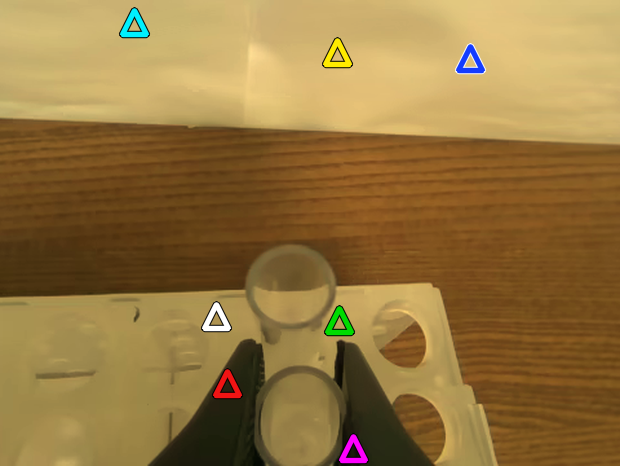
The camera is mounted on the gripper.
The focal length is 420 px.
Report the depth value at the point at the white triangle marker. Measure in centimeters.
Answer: Roughly 11.6 centimetres.
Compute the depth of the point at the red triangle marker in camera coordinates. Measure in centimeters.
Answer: Roughly 7.2 centimetres.
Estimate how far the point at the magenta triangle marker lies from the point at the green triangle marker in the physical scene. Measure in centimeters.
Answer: Roughly 6.1 centimetres.
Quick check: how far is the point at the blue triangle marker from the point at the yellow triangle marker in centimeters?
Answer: Roughly 7.6 centimetres.
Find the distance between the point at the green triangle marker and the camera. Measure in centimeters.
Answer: Roughly 12.1 centimetres.
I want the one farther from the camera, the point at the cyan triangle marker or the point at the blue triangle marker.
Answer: The point at the blue triangle marker.
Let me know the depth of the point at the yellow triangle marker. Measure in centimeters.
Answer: Roughly 22.9 centimetres.
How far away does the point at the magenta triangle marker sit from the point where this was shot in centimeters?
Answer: Roughly 6.0 centimetres.
